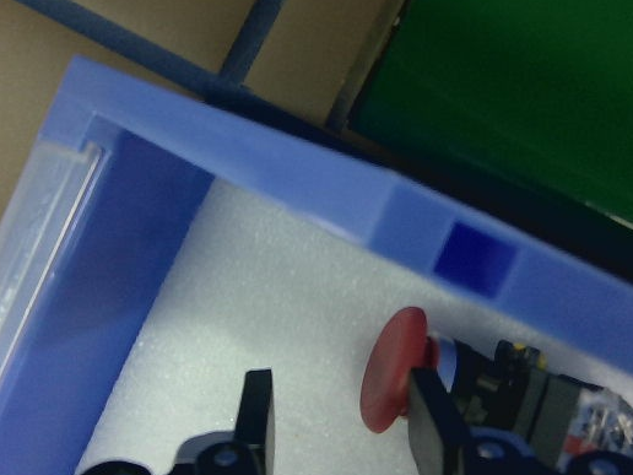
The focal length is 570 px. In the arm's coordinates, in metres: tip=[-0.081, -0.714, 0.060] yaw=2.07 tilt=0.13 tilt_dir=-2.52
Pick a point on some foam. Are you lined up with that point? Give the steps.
Foam: pixel (264, 291)
Spot straight below the gripper: (335, 371)
Error right in the picture ≈ -0.024 m
Error up in the picture ≈ 0.028 m
Picture right, in the arm's axes = (cos(yaw), sin(yaw)) = (cos(2.07), sin(2.07)) = (-0.479, 0.878)
Picture up, in the arm's axes = (-sin(yaw), cos(yaw)) = (-0.878, -0.479)
Move = error right × picture right + error up × picture up = -0.024 × (-0.479, 0.878) + 0.028 × (-0.878, -0.479) = (-0.013, -0.034) m
Goal = tip + move = (-0.081, -0.714) + (-0.013, -0.034) = (-0.094, -0.748) m
Distance to move = √((-0.013)² + (-0.034)²) = 0.036 m
Lined up (within 0.02 m)? 0.036 ≥ 0.02, so no
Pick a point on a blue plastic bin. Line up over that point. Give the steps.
Blue plastic bin: pixel (128, 156)
Spot straight below the gripper: (335, 371)
Error right in the picture ≈ -0.058 m
Error up in the picture ≈ 0.071 m
Picture right, in the arm's axes = (cos(yaw), sin(yaw)) = (cos(2.07), sin(2.07)) = (-0.479, 0.878)
Picture up, in the arm's axes = (-sin(yaw), cos(yaw)) = (-0.878, -0.479)
Move = error right × picture right + error up × picture up = -0.058 × (-0.479, 0.878) + 0.071 × (-0.878, -0.479) = (-0.035, -0.085) m
Goal = tip + move = (-0.081, -0.714) + (-0.035, -0.085) = (-0.116, -0.799) m
Distance to move = √((-0.035)² + (-0.085)²) = 0.092 m
Lined up before the move (within 0.02 m)? 0.092 ≥ 0.02, so no
